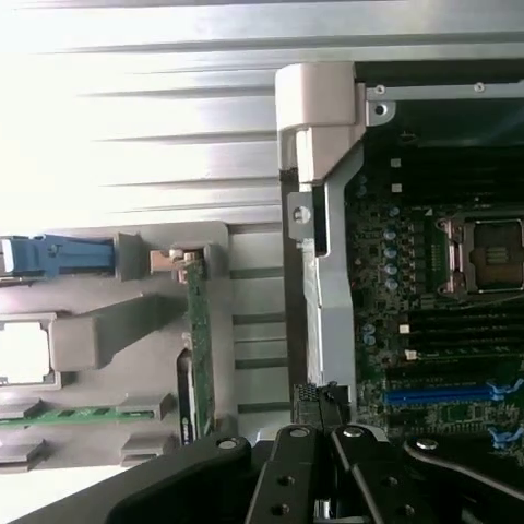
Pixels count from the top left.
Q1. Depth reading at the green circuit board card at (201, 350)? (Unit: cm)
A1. 31.4 centimetres

